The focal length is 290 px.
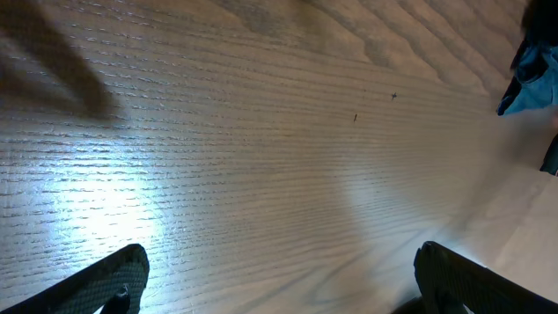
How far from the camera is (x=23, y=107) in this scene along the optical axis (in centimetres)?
9.8

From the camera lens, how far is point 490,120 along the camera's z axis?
327 millimetres

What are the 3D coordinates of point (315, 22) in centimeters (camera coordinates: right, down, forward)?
(1.9, -6.8, 14.4)

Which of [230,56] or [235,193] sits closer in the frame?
[230,56]

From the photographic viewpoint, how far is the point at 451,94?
25.2cm

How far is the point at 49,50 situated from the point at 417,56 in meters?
0.207

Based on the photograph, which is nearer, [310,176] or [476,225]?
[310,176]

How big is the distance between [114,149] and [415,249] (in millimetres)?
395

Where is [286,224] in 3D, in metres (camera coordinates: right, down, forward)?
(0.006, 0.049, 0.208)

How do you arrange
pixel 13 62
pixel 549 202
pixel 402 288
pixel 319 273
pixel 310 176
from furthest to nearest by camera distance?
pixel 549 202, pixel 402 288, pixel 319 273, pixel 310 176, pixel 13 62

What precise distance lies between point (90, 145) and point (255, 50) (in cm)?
8.2

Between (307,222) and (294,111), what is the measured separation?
0.097m

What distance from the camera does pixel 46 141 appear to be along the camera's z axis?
4.19 inches

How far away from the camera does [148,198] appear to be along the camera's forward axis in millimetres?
139

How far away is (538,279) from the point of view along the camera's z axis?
2.518ft

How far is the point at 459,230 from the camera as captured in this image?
471 millimetres

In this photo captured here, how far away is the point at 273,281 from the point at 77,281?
0.612 feet

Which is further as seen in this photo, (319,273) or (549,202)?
(549,202)

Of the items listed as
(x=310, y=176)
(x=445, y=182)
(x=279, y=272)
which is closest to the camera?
(x=310, y=176)

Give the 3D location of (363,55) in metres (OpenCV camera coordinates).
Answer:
(0.052, -0.062, 0.173)

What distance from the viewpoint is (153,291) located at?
0.553 ft

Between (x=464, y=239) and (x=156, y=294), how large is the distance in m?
0.542

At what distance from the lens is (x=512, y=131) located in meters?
0.388
